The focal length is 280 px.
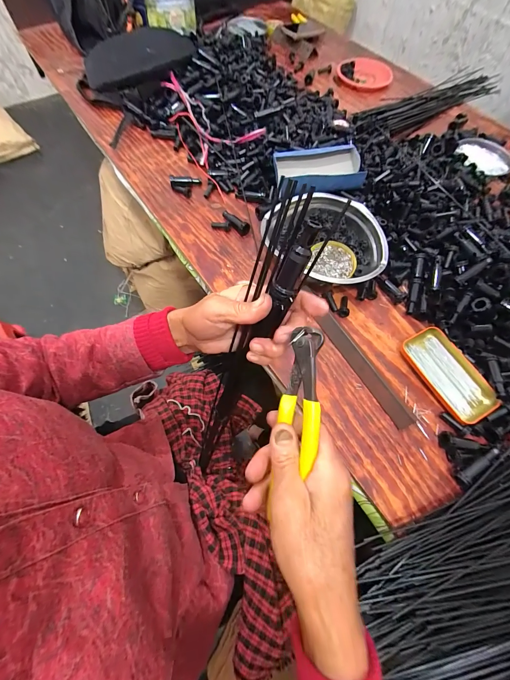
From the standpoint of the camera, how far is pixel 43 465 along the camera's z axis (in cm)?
20.0

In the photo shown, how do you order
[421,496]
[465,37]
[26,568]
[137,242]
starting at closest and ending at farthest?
[26,568] → [421,496] → [137,242] → [465,37]

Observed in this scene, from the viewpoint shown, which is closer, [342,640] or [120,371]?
[342,640]

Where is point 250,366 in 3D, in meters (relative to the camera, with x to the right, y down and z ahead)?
(-0.012, 0.071, 0.766)

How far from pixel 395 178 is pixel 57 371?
646 millimetres

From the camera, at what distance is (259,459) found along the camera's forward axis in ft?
0.807

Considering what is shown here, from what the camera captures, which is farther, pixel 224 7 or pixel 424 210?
pixel 224 7

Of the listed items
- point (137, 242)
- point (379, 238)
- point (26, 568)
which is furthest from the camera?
point (137, 242)

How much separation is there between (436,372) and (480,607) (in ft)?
0.929

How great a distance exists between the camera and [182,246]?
0.546 metres

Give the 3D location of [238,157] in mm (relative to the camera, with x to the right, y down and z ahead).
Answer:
(-38, -413, 627)

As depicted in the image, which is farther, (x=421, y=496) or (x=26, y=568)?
(x=421, y=496)

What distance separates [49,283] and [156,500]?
1730 mm

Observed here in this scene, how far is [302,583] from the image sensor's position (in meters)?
0.173

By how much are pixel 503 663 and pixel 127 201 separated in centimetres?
118.9

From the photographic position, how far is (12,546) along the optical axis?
154 mm

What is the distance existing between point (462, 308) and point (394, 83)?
2.717 ft

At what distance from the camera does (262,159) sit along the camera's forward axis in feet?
1.990

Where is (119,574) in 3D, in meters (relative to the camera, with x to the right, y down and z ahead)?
(-0.092, 0.159, 0.191)

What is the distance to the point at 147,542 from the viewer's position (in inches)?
9.98

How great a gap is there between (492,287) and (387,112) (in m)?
0.552

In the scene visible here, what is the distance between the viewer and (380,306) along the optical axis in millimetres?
500

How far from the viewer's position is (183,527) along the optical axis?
14.26 inches
